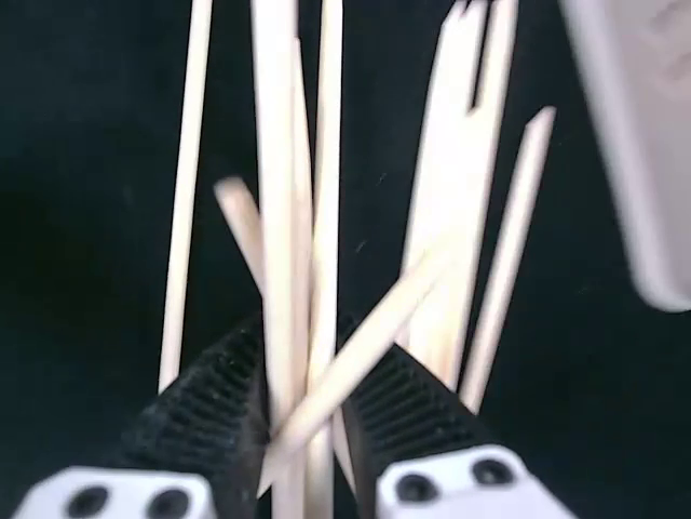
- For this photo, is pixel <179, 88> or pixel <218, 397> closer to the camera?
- It's pixel <218, 397>.
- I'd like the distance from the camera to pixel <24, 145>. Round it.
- That's 14 cm.
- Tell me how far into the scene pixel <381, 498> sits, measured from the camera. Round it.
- About 8 cm.
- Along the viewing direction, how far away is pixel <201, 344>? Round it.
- It's 15 cm away.
